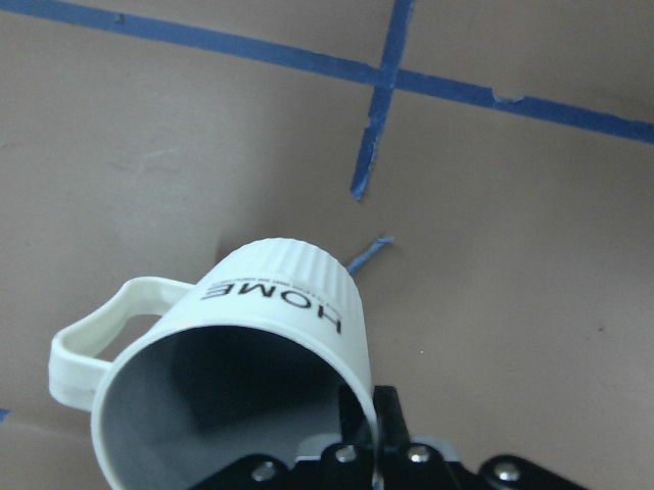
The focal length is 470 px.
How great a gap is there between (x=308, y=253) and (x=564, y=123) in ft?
0.501

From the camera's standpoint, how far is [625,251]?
256 mm

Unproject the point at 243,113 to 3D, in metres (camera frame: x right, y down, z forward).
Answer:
(-0.045, -0.069, 0.246)

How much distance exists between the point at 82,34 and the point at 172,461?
210 millimetres

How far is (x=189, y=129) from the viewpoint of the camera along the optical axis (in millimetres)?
248

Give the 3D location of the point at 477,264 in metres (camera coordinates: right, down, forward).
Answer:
(0.081, 0.010, 0.260)

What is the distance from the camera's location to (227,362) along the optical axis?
0.219 m

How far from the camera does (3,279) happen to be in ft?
0.884

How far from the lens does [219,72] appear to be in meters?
0.242

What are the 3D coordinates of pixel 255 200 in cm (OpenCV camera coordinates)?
(-4.0, -2.5, 25.5)

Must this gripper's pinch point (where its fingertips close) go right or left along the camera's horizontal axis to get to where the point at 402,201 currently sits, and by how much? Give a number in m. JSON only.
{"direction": "right", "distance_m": 0.026}

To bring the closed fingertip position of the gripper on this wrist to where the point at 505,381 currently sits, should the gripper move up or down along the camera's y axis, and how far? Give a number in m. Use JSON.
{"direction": "down", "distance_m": 0.020}

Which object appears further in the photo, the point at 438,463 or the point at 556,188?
the point at 556,188

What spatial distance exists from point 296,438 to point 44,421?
193 mm

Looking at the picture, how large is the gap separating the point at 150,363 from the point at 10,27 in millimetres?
195

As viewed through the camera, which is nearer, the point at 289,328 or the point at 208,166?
the point at 289,328

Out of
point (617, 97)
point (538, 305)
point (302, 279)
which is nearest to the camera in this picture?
point (302, 279)

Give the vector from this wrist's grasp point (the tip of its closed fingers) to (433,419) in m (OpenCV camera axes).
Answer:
(0.049, 0.045, 0.121)

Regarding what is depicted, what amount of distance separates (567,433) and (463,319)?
0.097m

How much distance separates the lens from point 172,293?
0.238 m

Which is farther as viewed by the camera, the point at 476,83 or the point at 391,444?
the point at 476,83

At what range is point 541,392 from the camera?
275 mm

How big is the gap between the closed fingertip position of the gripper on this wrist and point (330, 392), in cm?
5.1

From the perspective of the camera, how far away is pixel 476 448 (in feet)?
0.934

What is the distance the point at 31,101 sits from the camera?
0.247 metres

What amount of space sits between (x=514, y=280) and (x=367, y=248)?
0.272ft

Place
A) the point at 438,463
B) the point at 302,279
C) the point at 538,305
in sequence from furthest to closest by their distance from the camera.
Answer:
the point at 538,305
the point at 302,279
the point at 438,463
